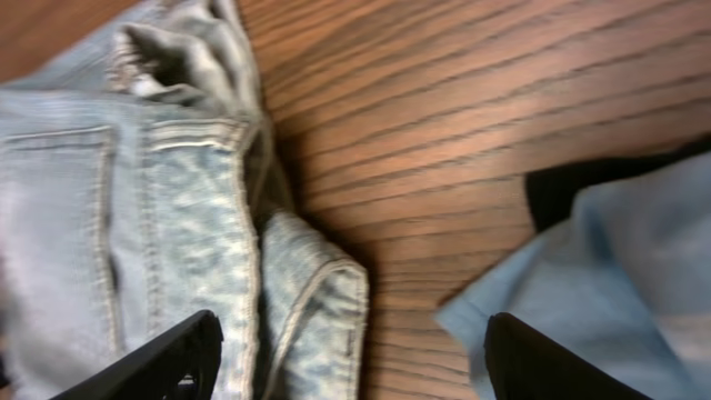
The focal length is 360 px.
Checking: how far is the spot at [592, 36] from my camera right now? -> Roughly 115 mm
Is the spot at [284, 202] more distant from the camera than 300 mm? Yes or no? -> No
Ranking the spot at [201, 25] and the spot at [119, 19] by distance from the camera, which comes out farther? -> The spot at [119, 19]
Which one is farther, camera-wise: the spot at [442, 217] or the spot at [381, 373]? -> The spot at [381, 373]
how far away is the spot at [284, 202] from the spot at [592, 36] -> Roughly 136 mm
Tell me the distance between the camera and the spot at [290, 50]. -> Roughly 168 mm
